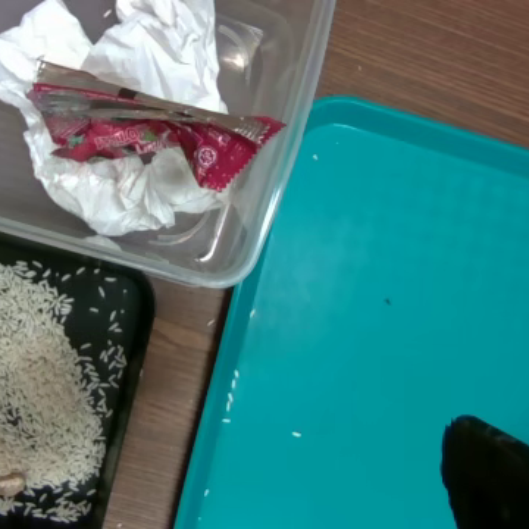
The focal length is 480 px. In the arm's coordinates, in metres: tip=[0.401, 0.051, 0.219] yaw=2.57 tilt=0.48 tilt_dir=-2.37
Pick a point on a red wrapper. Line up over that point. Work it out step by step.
Red wrapper: at (106, 125)
Spot straight below the gripper: (175, 321)
Error right in the picture ≈ -0.041 m
Error up in the picture ≈ 0.112 m
Picture right, in the arm's axes = (cos(yaw), sin(yaw)) = (cos(2.57), sin(2.57)) = (-0.841, 0.541)
Picture up, in the arm's axes = (-sin(yaw), cos(yaw)) = (-0.541, -0.841)
Move = error right × picture right + error up × picture up = -0.041 × (-0.841, 0.541) + 0.112 × (-0.541, -0.841) = (-0.026, -0.116) m
Target = tip + move = (0.401, 0.051) + (-0.026, -0.116) = (0.375, -0.065) m
Length of the move = √((-0.026)² + (-0.116)²) = 0.119 m
Lined up to begin with (within 0.02 m)? 0.119 ≥ 0.02, so no
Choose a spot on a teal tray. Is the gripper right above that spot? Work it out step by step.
Teal tray: at (456, 243)
Spot straight below the gripper: (175, 321)
Error right in the picture ≈ 0.196 m
Error up in the picture ≈ 0.056 m
Picture right, in the arm's axes = (cos(yaw), sin(yaw)) = (cos(2.57), sin(2.57)) = (-0.841, 0.541)
Picture up, in the arm's axes = (-sin(yaw), cos(yaw)) = (-0.541, -0.841)
Move = error right × picture right + error up × picture up = 0.196 × (-0.841, 0.541) + 0.056 × (-0.541, -0.841) = (-0.195, 0.059) m
Target = tip + move = (0.401, 0.051) + (-0.195, 0.059) = (0.206, 0.110) m
Length of the move = √((-0.195)² + 0.059²) = 0.204 m
Lined up (within 0.02 m)? 0.204 ≥ 0.02, so no
